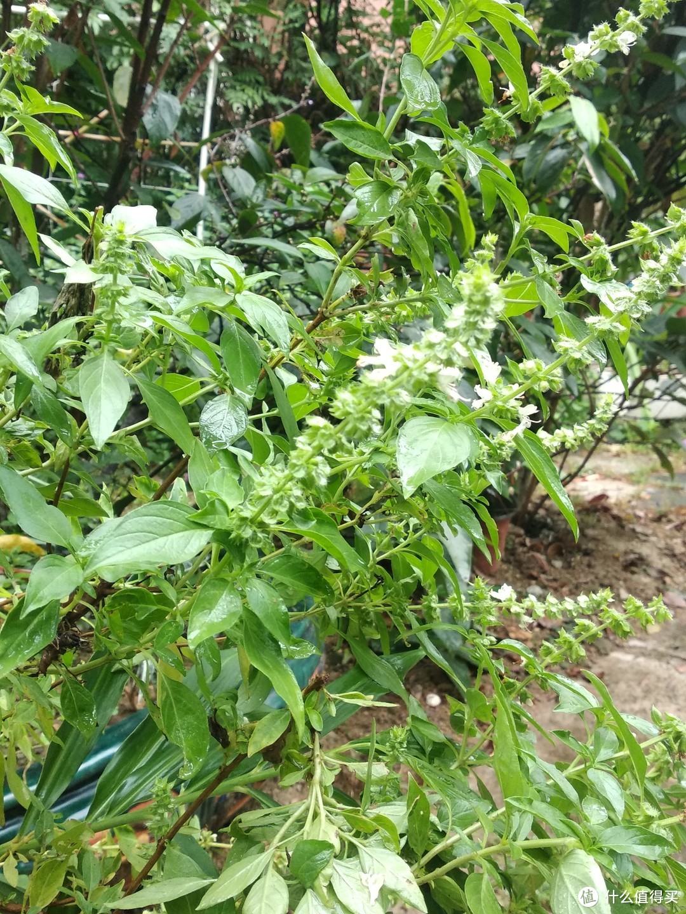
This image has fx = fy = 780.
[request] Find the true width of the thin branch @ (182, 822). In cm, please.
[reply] 0.5
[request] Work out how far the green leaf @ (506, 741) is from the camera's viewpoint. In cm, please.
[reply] 41.9
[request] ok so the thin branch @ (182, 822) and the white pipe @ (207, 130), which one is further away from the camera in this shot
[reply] white pipe
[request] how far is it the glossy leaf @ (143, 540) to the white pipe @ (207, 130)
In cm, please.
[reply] 90.6
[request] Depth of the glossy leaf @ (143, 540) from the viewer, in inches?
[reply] 13.0
